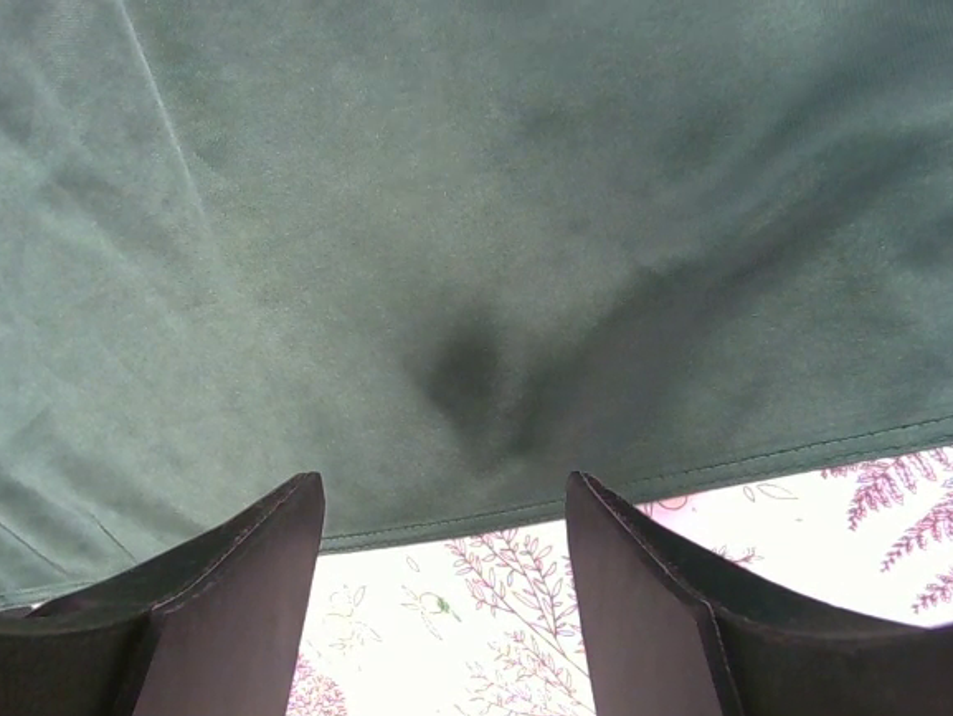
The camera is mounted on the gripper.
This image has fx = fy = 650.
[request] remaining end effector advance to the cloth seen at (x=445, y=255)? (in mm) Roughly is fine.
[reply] 63
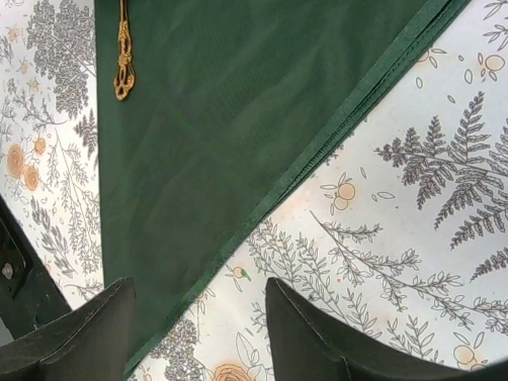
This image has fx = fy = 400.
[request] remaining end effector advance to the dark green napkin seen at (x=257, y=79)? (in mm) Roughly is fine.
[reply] 169
